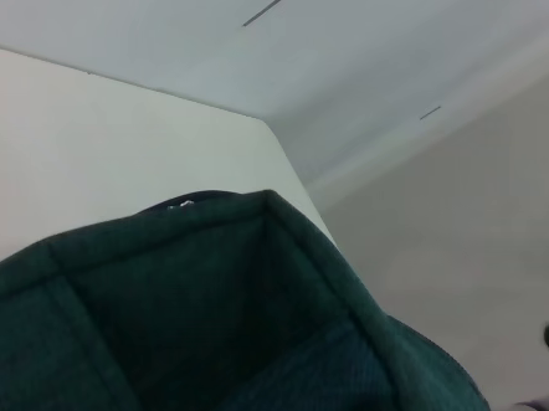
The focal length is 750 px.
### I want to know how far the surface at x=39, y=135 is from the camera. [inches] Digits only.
18.0

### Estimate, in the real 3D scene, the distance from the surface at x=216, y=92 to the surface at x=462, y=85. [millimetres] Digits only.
553

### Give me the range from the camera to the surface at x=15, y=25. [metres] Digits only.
0.456

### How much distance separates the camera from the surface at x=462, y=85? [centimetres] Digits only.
115.4

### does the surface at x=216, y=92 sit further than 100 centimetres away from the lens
no

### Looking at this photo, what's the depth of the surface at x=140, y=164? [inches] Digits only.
21.8

